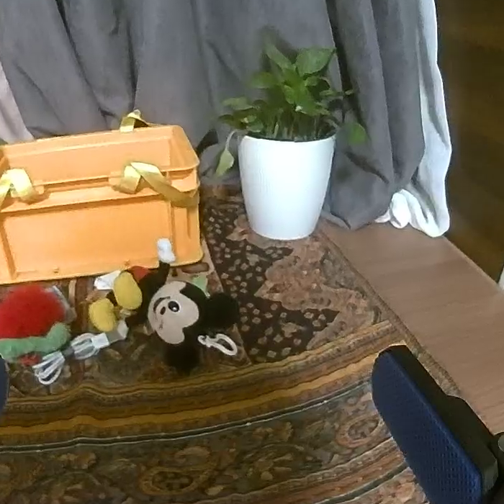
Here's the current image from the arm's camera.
Query: Which side should I shove the orange crate at 93,210 from, right or left, so it slides out of the frame across the more distant side edge? Return JSON.
Result: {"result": "left"}
Query: Laying a cloth over one half of the frame, right or left, which half leaves the orange crate at 93,210 uncovered? Return JSON.
Result: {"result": "right"}
